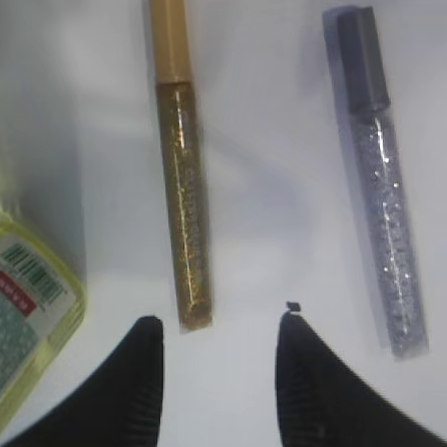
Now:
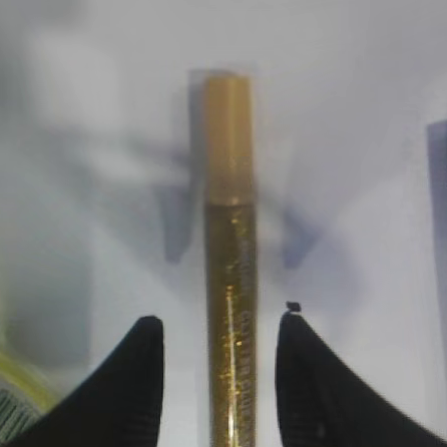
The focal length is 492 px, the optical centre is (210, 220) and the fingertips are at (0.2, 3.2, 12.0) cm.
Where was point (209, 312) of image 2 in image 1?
[165, 173]
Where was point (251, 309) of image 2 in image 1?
[195, 169]
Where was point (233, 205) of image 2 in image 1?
[175, 83]
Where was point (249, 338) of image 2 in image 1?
[194, 191]
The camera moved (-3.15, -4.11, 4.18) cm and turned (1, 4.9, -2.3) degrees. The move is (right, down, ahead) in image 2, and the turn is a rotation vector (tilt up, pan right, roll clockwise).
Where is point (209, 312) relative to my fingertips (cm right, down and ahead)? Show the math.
Match in image 1: (165, 173)
Lens distortion: small
With the camera's turn undone = (165, 173) rotated by (-1, -4.9, 2.3) degrees = (124, 179)
Shift in y = 179 - 312 = -133 px
Pixels from centre = 179 - 220 = -41 px
Depth = (focal length * move down - pixels from centre * move ahead) / shift = (492 * (-4.11) - (-41) * 4.18) / (-133) = (-2022.12 - (-171.38)) / (-133) = -1850.74 / (-133) = 13.9 cm
Right of the camera = (x - centre x) * depth / focal length = (209 - 210) * 13.9 / 492 = 0.0 cm
Down from the camera = (y - centre y) * depth / focal length = (312 - 220) * 13.9 / 492 = 2.6 cm
From the fingertips = (right, down, depth) - fingertips = (0.0, 2.6, 13.9) - (0.2, 3.2, 12.0) = (-0.2, -0.6, 1.9) cm
Between the fingers? no
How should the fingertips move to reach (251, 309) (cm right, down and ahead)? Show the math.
Match in image 1: (195, 169)
Lens distortion: small
With the camera's turn undone = (195, 169) rotated by (-1, -4.9, 2.3) degrees = (155, 176)
Shift in y = 176 - 309 = -133 px
Pixels from centre = 176 - 220 = -44 px
Depth = (focal length * move down - pixels from centre * move ahead) / shift = (492 * (-4.11) - (-44) * 4.18) / (-133) = (-2022.12 - (-183.92)) / (-133) = -1838.2 / (-133) = 13.8 cm
Right of the camera = (x - centre x) * depth / focal length = (251 - 210) * 13.8 / 492 = 1.2 cm
Down from the camera = (y - centre y) * depth / focal length = (309 - 220) * 13.8 / 492 = 2.5 cm
From the fingertips = (right, down, depth) - fingertips = (1.2, 2.5, 13.8) - (0.2, 3.2, 12.0) = (1.0, -0.7, 1.8) cm
Between the fingers? no
